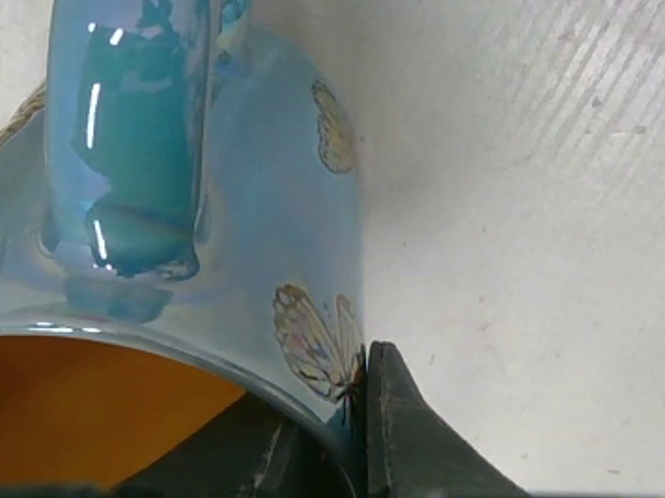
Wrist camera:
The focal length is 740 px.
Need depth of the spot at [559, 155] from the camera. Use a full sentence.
The range from the camera to the spot at [559, 155] is 19.8 cm.
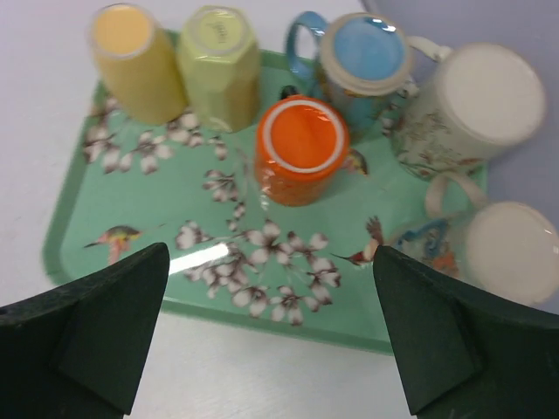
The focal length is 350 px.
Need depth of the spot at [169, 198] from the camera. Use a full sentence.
The range from the camera to the spot at [169, 198] is 36.8 cm.
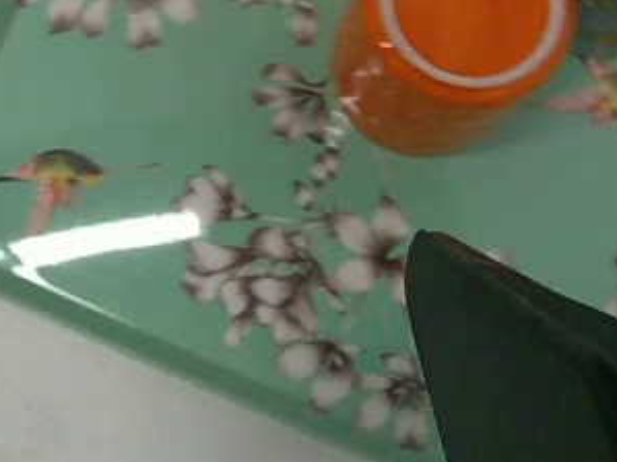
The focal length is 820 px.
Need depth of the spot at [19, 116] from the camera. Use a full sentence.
The range from the camera to the spot at [19, 116] is 38.0 cm.
